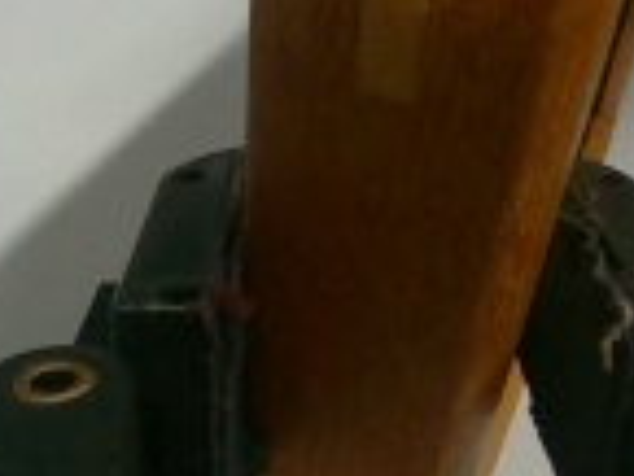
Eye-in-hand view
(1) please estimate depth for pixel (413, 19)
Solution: Estimated at 65 mm.
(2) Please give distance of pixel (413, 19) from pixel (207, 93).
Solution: It's about 171 mm.
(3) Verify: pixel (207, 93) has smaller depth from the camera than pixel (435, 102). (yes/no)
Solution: no
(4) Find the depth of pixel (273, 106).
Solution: Somewhere near 72 mm.
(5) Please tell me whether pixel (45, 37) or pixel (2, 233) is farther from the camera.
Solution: Pixel (45, 37) is more distant.
